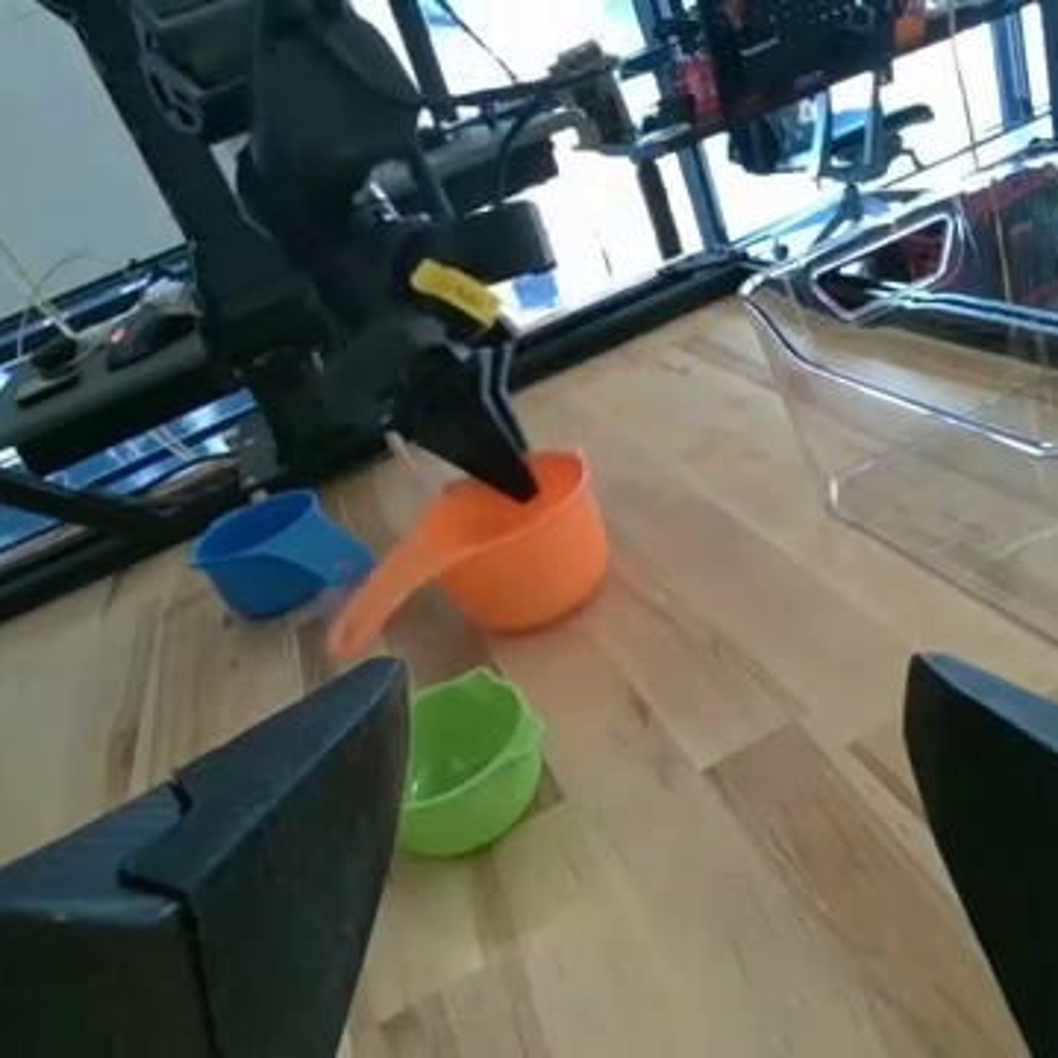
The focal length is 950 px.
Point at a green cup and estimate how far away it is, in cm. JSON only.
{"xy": [477, 733], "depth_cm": 35.9}
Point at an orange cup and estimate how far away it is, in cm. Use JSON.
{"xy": [515, 556], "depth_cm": 41.8}
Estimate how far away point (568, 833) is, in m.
0.324
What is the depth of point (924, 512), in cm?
41.8
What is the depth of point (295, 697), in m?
0.462
